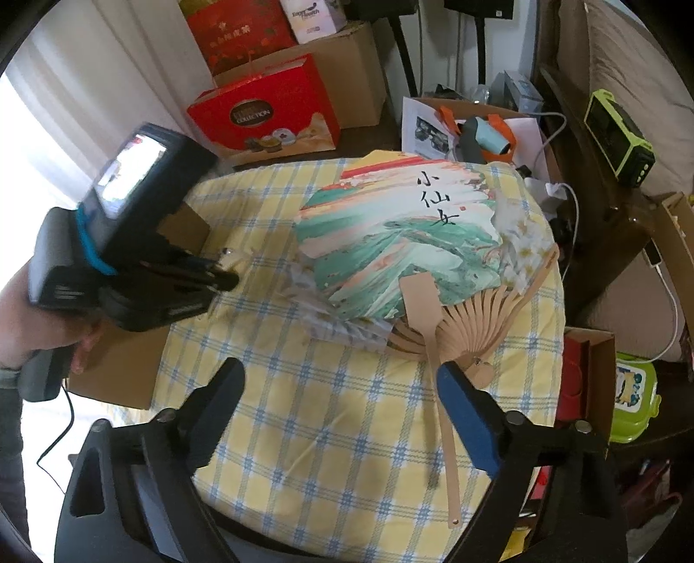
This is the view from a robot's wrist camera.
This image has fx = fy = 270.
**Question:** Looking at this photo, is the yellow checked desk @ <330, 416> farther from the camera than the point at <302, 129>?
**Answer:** No

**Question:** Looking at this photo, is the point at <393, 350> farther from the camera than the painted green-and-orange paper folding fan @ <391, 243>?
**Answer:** No

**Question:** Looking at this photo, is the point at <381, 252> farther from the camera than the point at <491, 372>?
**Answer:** Yes

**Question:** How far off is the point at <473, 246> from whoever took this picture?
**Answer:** Around 7.9 inches

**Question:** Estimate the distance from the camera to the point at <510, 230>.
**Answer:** Around 8.0 inches

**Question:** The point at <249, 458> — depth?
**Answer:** Around 7.2 inches

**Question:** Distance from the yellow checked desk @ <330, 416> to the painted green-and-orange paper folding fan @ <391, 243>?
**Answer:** Around 5.9 inches

